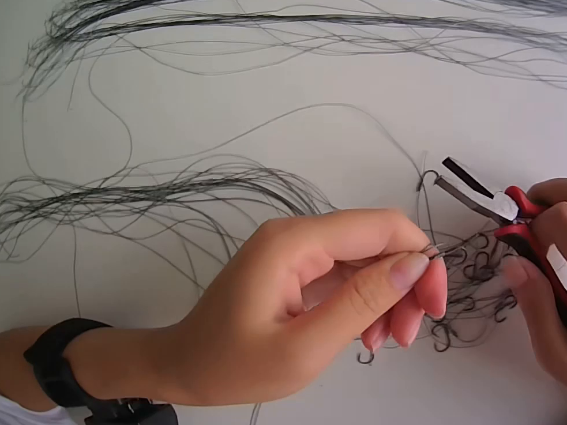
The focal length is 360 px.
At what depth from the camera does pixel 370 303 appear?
0.372ft

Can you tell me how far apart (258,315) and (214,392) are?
0.125 ft

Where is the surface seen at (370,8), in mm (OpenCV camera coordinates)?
(51, -129, 192)

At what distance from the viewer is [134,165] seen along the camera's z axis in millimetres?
214

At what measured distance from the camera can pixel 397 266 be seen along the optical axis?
4.67 inches

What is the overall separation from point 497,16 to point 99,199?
0.964 ft

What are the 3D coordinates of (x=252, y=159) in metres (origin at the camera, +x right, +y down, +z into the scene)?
(-0.018, -0.029, 0.199)

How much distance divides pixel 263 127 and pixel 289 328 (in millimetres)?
124

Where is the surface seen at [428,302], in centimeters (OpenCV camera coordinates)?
(5.0, 3.3, 11.5)

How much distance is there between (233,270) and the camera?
0.390 feet

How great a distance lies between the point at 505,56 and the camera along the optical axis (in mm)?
175

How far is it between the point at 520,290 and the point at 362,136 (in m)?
0.116

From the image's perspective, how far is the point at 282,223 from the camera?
4.68 inches

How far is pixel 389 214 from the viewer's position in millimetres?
120

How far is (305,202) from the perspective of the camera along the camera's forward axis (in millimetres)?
193

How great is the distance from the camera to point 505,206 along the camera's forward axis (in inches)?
5.39
